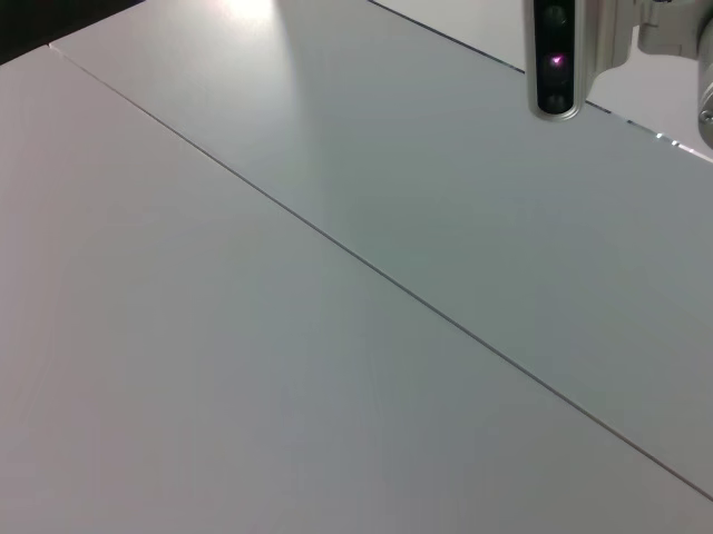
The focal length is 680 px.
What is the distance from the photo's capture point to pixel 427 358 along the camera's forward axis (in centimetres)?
55.3

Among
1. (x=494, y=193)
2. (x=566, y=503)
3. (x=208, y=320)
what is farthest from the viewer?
(x=494, y=193)

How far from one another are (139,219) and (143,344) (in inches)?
5.83

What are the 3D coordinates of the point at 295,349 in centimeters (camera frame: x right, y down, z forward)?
(-4.4, 6.6, 55.7)

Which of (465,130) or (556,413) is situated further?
(465,130)

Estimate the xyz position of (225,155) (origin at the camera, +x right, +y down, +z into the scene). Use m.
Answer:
(-0.131, -0.122, 0.718)

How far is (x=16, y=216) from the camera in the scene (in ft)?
2.13

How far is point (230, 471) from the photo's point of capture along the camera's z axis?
487 mm

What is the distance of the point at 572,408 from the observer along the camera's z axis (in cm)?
52.8

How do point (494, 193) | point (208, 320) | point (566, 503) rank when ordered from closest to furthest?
point (566, 503) → point (208, 320) → point (494, 193)

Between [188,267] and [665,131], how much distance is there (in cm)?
54.3

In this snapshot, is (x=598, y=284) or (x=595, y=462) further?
(x=598, y=284)

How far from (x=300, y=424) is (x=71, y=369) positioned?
188mm

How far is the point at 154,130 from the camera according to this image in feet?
2.43

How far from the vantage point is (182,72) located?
2.674 ft

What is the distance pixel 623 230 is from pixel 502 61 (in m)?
0.30

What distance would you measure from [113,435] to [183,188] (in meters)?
0.27

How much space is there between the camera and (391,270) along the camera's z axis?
61.5 centimetres

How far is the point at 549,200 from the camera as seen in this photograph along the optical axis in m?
0.68

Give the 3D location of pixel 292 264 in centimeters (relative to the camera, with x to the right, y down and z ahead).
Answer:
(-5.2, -0.5, 61.9)

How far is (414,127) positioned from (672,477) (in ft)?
1.43

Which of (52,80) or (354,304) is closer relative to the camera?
(354,304)

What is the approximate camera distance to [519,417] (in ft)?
1.71
